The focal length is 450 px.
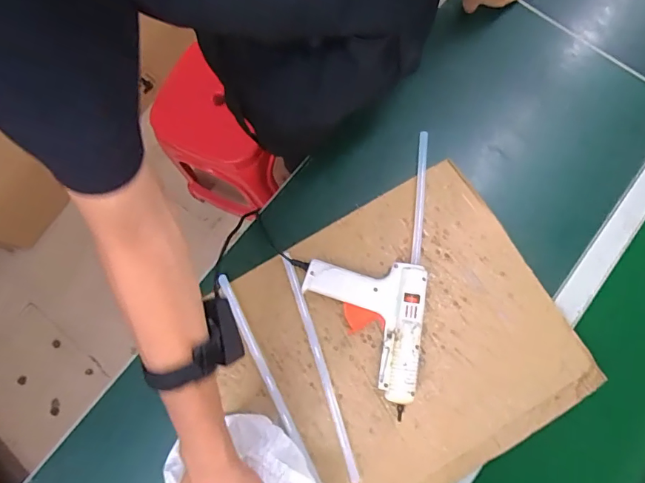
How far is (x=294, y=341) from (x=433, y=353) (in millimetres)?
186

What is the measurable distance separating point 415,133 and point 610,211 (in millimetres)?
305

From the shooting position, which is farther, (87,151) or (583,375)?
(583,375)

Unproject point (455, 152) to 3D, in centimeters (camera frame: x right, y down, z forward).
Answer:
(20.4, -13.7, 65.9)

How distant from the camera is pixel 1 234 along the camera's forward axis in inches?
49.57

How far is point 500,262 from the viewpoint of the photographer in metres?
0.610

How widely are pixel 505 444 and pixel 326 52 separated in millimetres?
506

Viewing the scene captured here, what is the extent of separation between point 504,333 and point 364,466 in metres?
0.245

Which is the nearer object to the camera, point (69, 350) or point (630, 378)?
point (630, 378)

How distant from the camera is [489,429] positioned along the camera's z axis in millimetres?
568

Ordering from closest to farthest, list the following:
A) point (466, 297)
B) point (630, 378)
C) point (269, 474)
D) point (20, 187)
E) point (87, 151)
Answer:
point (87, 151) → point (269, 474) → point (466, 297) → point (630, 378) → point (20, 187)

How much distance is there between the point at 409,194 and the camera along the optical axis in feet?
2.088

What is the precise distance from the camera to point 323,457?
58.4cm

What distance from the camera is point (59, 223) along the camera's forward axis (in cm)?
155.6

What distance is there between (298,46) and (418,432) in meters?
0.482

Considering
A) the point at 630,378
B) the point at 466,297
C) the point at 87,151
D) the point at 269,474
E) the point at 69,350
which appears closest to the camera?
the point at 87,151

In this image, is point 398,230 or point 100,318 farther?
point 100,318

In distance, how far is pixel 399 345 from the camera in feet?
1.859

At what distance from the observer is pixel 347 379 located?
0.602m

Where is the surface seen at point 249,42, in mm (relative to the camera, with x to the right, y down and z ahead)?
(-65, -181, 400)

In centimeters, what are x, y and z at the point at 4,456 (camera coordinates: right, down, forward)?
(-86.5, 58.5, 136.2)

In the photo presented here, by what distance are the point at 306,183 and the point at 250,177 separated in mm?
446

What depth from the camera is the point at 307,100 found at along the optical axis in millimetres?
435
